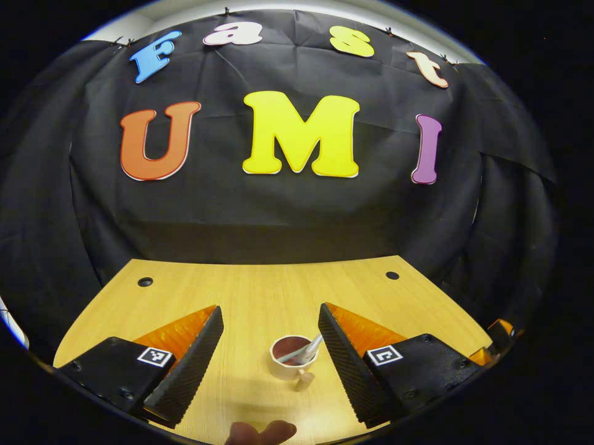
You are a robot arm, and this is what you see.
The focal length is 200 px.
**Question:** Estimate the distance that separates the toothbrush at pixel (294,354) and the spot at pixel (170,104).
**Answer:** approximately 0.766 m

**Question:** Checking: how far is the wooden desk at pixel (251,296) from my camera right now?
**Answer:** approximately 0.457 m

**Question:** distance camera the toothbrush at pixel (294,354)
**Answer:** approximately 0.235 m

